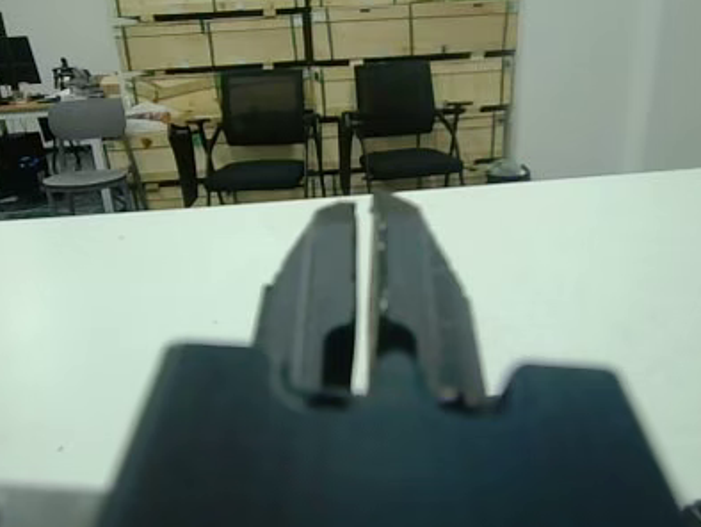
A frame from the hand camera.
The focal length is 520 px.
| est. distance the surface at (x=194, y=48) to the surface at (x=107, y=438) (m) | 3.00 |
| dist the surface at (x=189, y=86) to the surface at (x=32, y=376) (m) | 2.87 |
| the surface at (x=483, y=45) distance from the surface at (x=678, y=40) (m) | 0.90 |
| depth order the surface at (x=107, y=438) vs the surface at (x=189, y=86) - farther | surface at (x=189, y=86) |
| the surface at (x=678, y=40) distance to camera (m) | 2.38 |
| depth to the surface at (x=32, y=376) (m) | 0.33 |
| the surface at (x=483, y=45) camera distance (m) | 2.73 |
